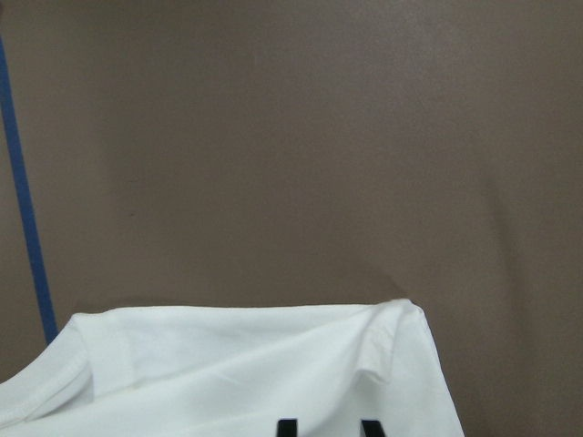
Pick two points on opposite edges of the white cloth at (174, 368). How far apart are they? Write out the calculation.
Real span ≈ 25.9 cm
Opposite edges: (25, 368), (440, 368)
Apparent span = 440 − 25 = 415 px
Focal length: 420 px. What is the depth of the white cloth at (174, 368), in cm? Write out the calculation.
Distance = focal length × real span / apparent span = 420 × 25.9 / 415 = 26.2 cm
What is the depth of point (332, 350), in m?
0.243
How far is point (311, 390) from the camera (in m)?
0.243
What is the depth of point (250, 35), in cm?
25.8
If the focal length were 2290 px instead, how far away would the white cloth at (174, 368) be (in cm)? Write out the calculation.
Distance = focal length × real span / apparent span = 2290 × 25.9 / 415 = 142.9 cm
